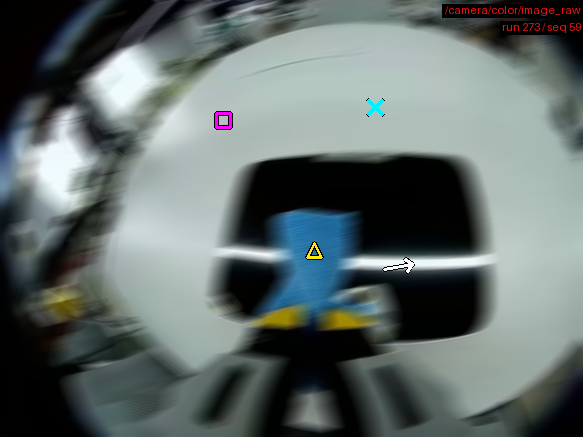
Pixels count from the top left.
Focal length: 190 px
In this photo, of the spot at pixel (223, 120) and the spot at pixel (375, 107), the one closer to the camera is the spot at pixel (375, 107).
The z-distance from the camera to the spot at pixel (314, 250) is 106 millimeters.
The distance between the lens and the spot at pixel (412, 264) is 119 millimeters.
